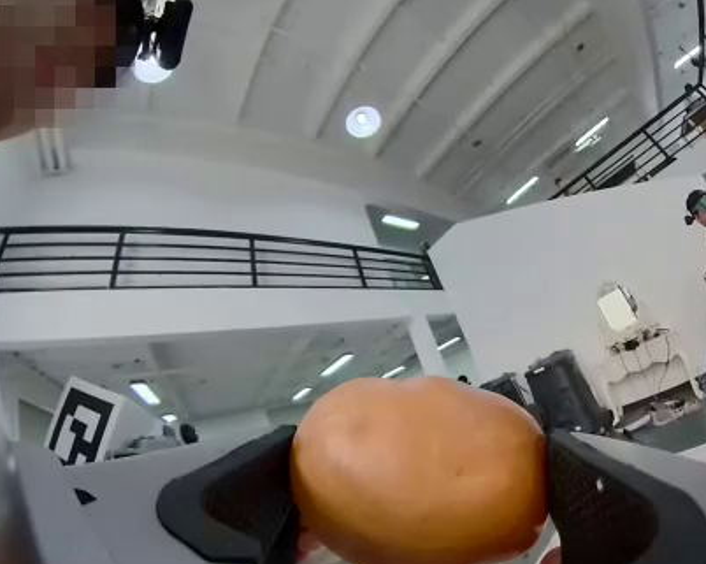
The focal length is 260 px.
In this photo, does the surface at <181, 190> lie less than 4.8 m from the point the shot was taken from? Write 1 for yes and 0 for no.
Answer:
1
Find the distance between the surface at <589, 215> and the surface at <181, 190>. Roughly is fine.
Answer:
~4.7 m
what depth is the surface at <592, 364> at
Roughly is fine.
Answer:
~2.1 m
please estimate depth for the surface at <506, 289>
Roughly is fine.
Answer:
~3.1 m
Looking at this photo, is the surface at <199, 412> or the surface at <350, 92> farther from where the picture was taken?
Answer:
the surface at <199, 412>
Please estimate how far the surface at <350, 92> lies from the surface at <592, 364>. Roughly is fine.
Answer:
~5.2 m
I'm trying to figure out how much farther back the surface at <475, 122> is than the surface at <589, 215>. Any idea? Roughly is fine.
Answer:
~2.3 m
